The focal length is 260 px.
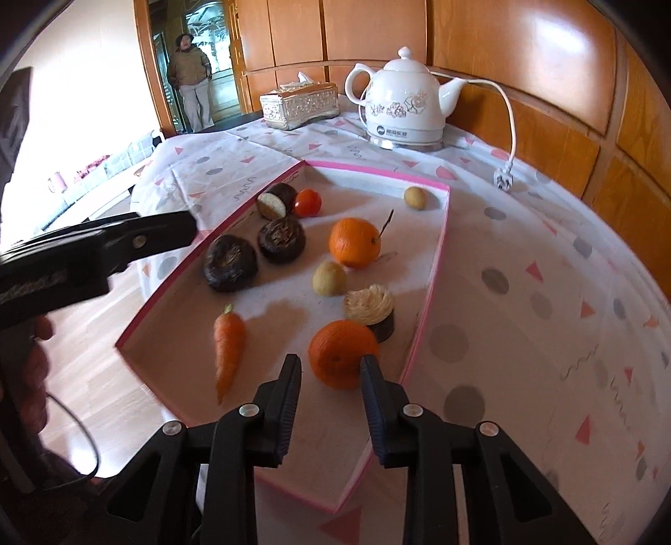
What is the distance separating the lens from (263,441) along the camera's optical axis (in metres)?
0.07

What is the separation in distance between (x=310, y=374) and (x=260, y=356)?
0.04 meters

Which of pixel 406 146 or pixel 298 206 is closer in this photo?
pixel 298 206

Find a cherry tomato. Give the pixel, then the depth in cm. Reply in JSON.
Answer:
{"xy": [307, 202], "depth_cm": 24.1}

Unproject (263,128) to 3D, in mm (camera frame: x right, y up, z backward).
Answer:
(-168, 417, -547)

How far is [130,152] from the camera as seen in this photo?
1.34 meters

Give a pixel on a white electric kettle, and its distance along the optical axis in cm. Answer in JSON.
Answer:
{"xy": [405, 100], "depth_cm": 31.1}

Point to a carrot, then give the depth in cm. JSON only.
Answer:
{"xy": [229, 343], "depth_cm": 15.3}

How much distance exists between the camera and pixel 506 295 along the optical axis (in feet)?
0.61

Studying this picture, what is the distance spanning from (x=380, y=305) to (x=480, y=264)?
12.4 centimetres

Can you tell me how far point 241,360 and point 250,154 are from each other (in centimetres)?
40.3

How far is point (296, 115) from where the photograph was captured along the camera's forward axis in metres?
0.49

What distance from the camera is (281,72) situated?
737mm

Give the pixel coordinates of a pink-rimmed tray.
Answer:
(432, 268)

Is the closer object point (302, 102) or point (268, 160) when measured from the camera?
point (268, 160)

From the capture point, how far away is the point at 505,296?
18.4 centimetres

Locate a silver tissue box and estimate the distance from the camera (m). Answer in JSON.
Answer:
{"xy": [300, 105], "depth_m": 0.474}

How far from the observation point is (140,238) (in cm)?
8.2

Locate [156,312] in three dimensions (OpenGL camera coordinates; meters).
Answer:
(-0.138, -0.016, -0.173)

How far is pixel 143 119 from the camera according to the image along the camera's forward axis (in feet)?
4.92

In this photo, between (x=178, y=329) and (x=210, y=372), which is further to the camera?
(x=178, y=329)

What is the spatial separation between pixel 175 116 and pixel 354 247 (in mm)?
4337
